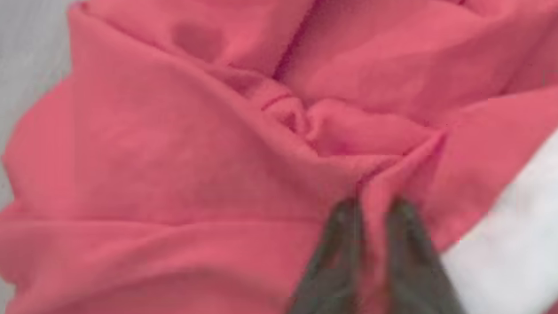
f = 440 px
depth from camera for the garment @ x=205, y=153
Roughly is fine. Use a full sentence.
The distance from the camera to the garment @ x=205, y=153 is 4 inches.
The spot at x=252, y=202 is how far from the camera? Roughly is fine. Use a full sentence.
From the viewpoint of this photo, the spot at x=252, y=202 is 4 inches away.
How far would I have to move to get from the garment @ x=205, y=153 to the spot at x=12, y=231 in a straight line? Roughly is fine. Use a full sentence.
The estimated distance from the spot at x=12, y=231 to the garment @ x=205, y=153 is 2 inches.
Distance between the spot at x=424, y=25 and the spot at x=220, y=294 please
Roughly is fine. Use a full sentence.
The distance separating the spot at x=424, y=25 and the spot at x=220, y=294 is roughly 3 inches.
does the spot at x=73, y=129 sit further than 2 inches away from the lens
Write 1 for yes and 0 for no.
1
Distance of the spot at x=12, y=231 from the lens? Roughly is fine. Use a full sentence.
Measured from the camera, the spot at x=12, y=231 is 5 inches away.
